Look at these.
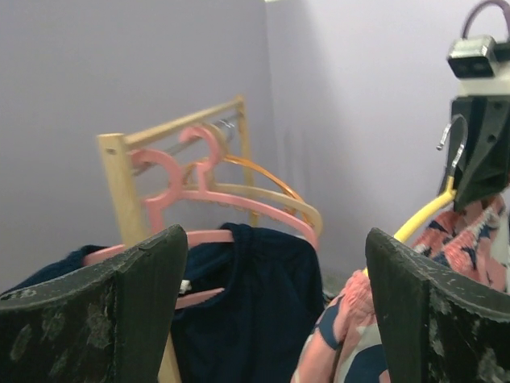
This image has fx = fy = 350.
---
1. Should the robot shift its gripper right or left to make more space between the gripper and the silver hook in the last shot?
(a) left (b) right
(a)
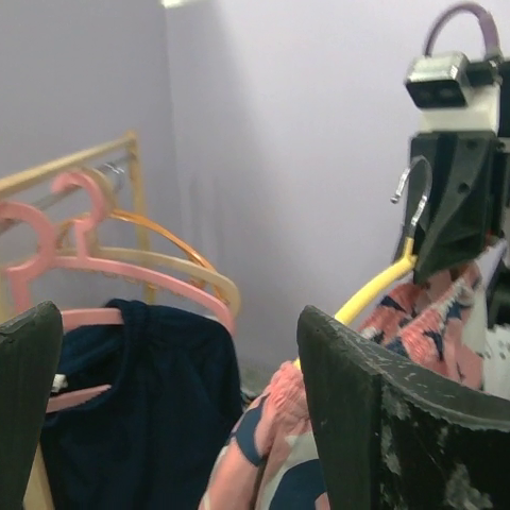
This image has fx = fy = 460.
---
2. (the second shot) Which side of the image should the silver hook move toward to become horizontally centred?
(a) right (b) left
(b)
